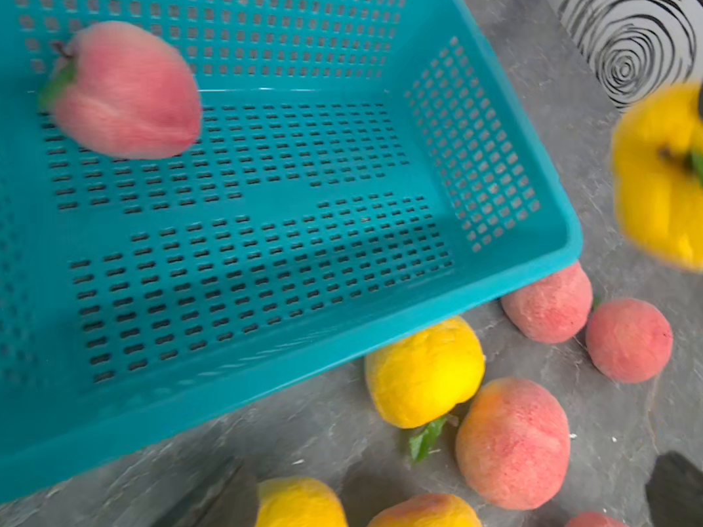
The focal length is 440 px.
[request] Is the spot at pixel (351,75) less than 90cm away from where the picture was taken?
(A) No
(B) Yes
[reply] (B)
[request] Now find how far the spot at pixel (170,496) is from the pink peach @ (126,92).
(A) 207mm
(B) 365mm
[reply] (A)
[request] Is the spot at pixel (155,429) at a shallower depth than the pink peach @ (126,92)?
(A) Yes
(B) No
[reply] (A)
